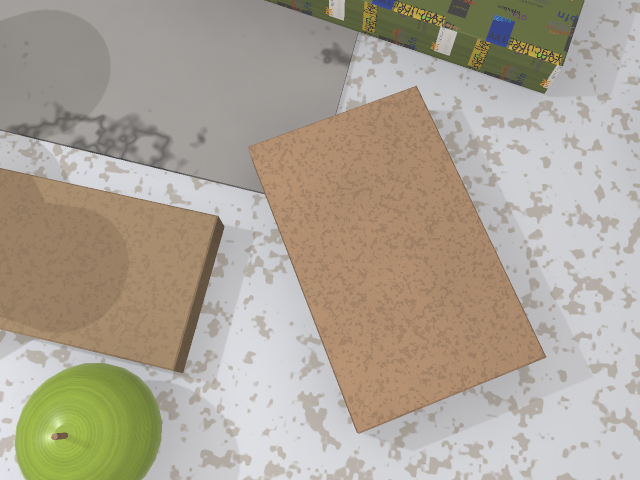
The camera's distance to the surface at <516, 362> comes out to 28 centimeters.
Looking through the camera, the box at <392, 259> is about 30 centimeters away.
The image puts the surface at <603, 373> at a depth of 31 centimeters.
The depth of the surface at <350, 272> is 30 centimeters.
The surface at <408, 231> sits 30 centimeters from the camera.
